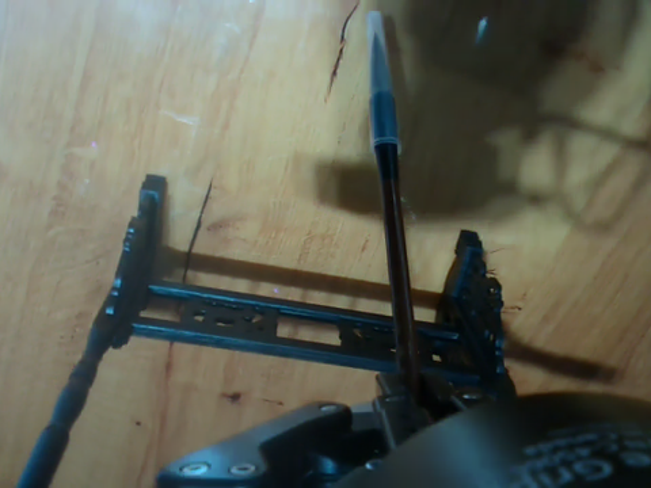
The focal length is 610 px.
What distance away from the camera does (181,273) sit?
18.90 inches

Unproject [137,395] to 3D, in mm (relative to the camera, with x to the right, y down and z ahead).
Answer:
(-162, 131, 525)

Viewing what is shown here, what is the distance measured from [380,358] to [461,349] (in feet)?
0.243

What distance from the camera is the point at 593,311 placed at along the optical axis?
0.523 meters

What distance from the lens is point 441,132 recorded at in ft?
1.472

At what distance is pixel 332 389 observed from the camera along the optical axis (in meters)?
0.537

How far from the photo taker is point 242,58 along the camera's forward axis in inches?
16.39

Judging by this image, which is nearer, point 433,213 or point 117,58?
point 117,58

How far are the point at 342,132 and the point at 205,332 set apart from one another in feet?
0.579

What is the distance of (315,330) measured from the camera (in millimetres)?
461

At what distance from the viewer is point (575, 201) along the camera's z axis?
18.89 inches

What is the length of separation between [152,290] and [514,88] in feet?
0.941

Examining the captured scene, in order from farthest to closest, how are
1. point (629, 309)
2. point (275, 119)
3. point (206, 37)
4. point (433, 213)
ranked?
point (629, 309), point (433, 213), point (275, 119), point (206, 37)

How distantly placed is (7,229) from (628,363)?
0.525 m

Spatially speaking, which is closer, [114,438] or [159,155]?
[159,155]

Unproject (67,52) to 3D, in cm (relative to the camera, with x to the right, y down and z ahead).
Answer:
(-17.2, -12.8, 40.6)

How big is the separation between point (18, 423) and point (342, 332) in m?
0.321

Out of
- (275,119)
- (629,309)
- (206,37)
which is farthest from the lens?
(629,309)

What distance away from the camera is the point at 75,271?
0.473 metres

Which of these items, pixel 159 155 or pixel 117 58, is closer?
pixel 117 58

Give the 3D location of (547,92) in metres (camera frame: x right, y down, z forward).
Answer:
(0.157, -0.107, 0.442)

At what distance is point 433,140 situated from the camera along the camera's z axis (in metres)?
0.451

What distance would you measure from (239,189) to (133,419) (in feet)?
0.776
